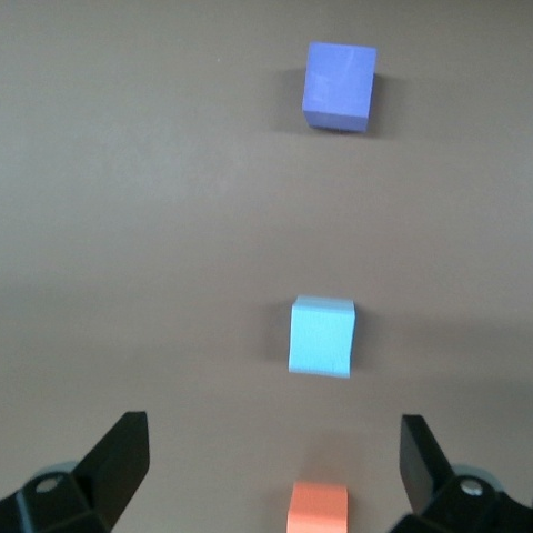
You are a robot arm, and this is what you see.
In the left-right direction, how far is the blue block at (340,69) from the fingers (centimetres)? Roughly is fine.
Right: 4 centimetres

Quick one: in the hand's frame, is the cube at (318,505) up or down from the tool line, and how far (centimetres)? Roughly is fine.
Down: 22 centimetres

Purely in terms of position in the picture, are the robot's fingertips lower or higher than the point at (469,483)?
Higher

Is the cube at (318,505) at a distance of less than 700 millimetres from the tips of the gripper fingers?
Yes

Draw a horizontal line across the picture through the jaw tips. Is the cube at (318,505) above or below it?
Below

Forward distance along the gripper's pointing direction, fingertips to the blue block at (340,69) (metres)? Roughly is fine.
Approx. 0.24 metres

